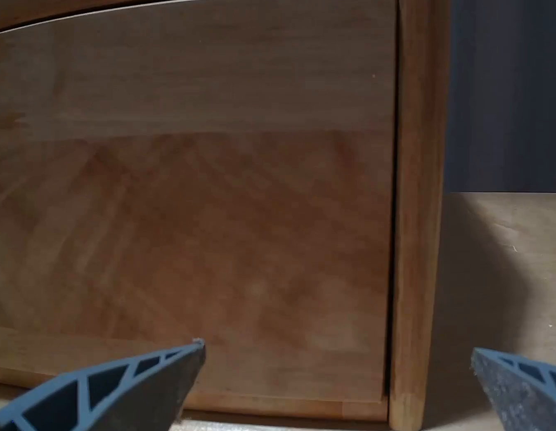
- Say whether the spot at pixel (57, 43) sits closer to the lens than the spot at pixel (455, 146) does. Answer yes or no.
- yes
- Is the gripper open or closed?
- It's open.
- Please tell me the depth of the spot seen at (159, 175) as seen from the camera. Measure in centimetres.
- 12.9 cm
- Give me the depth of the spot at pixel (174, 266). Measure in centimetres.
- 14.0 cm
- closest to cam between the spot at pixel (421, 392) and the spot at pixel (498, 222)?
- the spot at pixel (421, 392)
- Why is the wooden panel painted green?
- It isn't green; it's brown.
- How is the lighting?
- The scene is rather dim, with a shadow to the right of the wooden furniture.
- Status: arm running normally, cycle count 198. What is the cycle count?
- The cycle count is 198.
